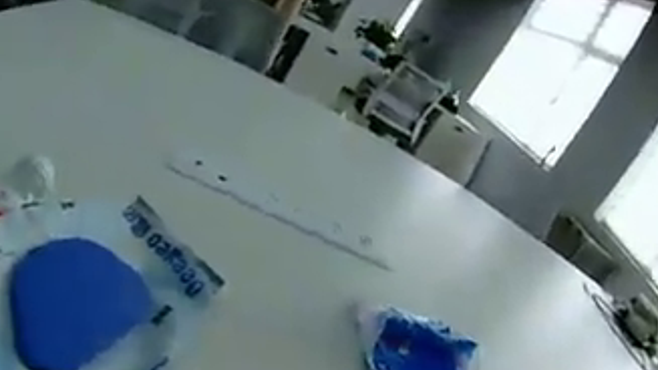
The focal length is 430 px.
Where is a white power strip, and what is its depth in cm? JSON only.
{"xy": [214, 175], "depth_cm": 48.0}
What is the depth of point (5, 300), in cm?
18.9
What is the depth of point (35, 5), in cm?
67.5
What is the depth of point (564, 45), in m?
2.908
